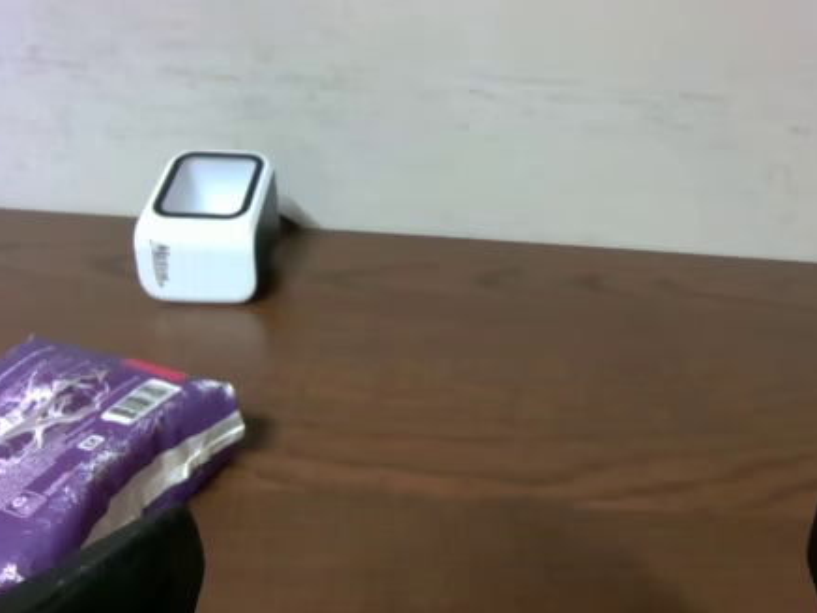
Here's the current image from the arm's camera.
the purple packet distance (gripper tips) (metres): 0.24
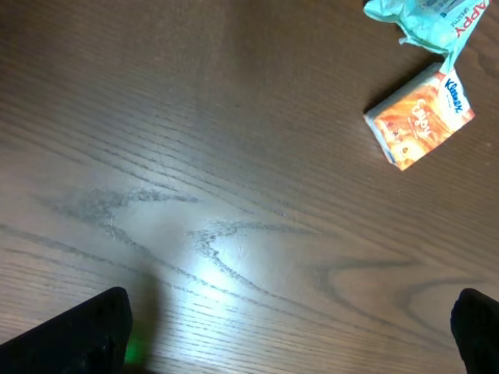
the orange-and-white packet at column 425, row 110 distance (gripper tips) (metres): 0.21
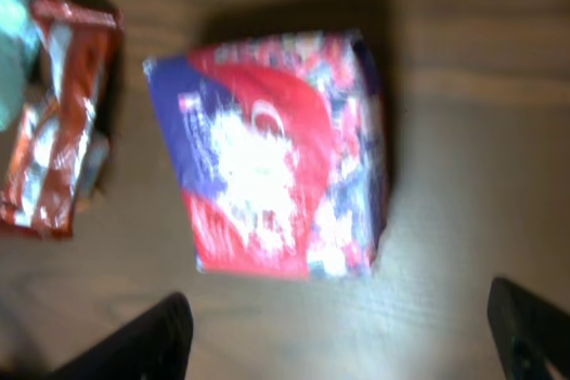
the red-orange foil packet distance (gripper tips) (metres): 0.24
